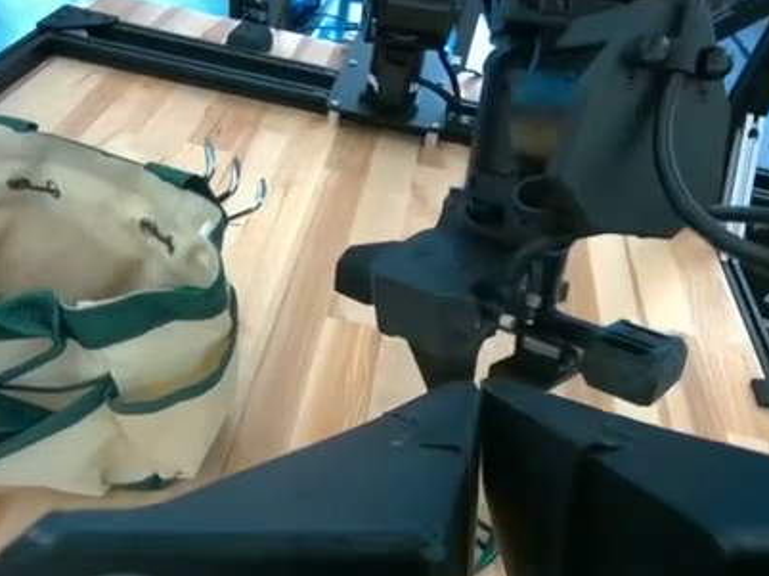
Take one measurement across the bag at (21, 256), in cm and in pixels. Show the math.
Actual size ≈ 18.0 cm
Edges: (21, 123), (21, 485)
Apparent size = 485 − 123 = 362 px
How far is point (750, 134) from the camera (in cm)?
63.2
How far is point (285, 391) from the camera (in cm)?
41.1
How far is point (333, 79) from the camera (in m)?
0.702
